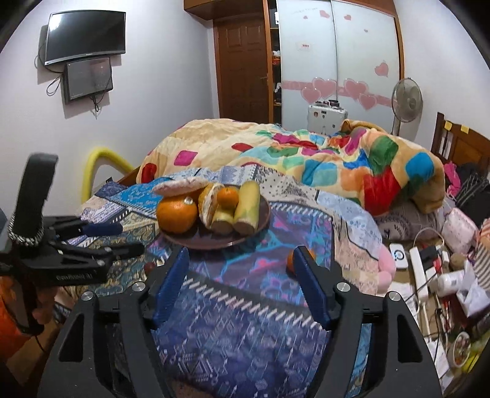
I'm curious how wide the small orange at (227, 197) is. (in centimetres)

3.2 centimetres wide.

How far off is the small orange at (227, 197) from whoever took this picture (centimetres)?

It's about 27.9 centimetres away.

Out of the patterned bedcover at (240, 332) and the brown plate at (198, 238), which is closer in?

The patterned bedcover, it seems.

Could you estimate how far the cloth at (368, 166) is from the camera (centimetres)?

Its depth is about 54.9 centimetres.

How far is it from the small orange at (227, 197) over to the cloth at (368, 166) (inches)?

The distance is about 22.0 inches.

